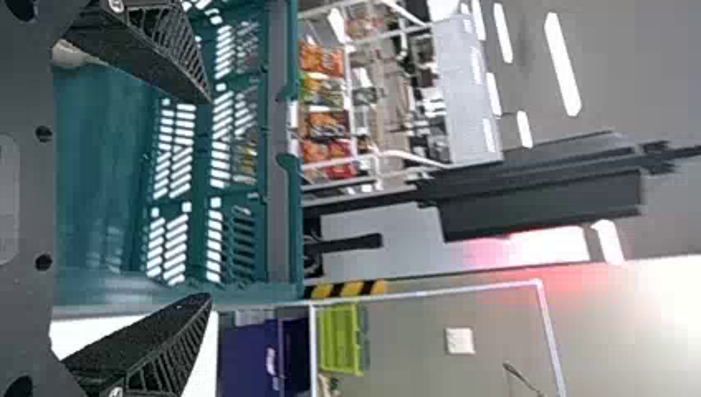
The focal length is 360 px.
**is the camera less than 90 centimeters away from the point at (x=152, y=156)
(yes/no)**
Yes.

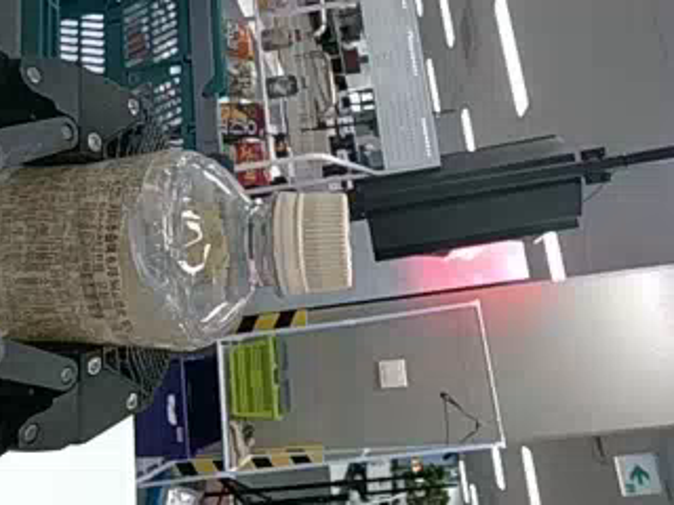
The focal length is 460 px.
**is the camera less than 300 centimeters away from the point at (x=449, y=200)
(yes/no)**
Yes.

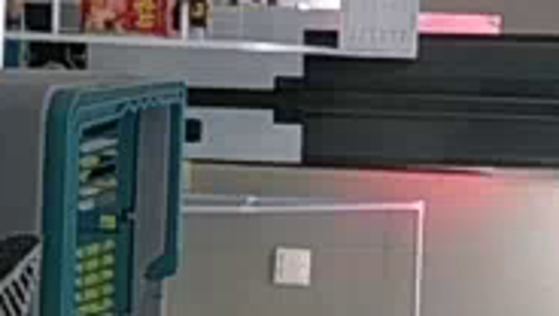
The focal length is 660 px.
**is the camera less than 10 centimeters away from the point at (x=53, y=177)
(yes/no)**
No.

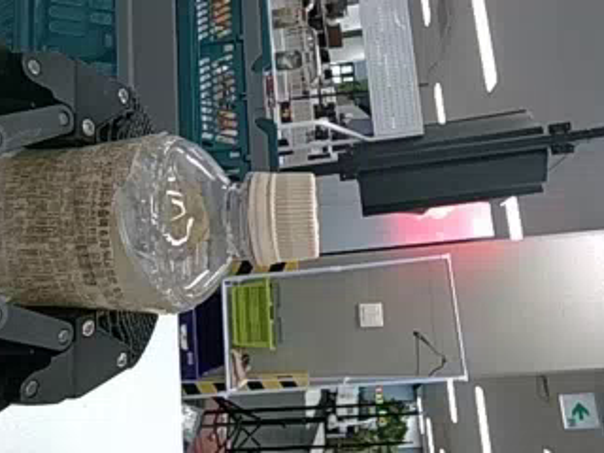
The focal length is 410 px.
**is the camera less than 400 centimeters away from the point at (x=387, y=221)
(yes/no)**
Yes.

